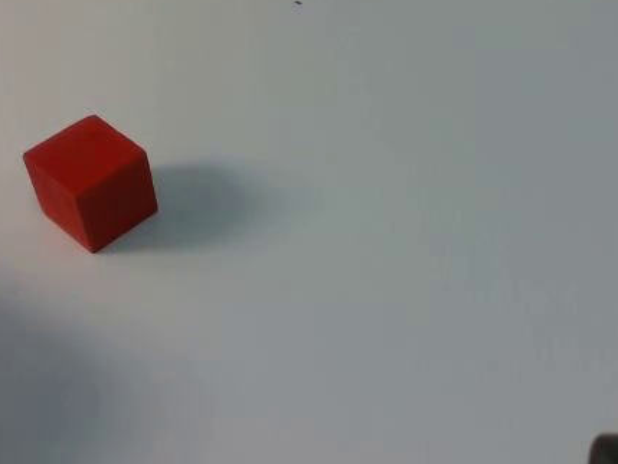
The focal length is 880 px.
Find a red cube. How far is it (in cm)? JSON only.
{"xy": [88, 172], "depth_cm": 48.0}
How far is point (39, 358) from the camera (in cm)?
46.2
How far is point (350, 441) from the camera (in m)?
0.428
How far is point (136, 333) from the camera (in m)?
0.472
